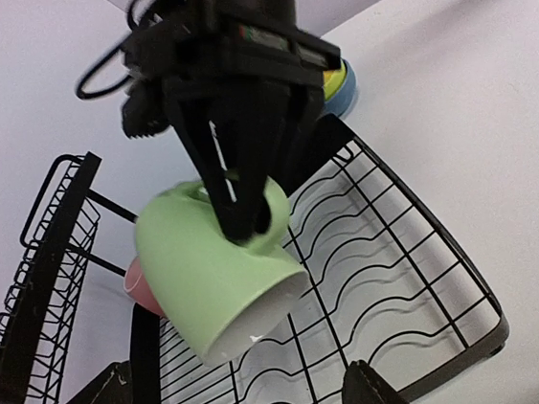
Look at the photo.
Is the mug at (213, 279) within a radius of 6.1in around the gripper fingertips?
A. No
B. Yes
B. Yes
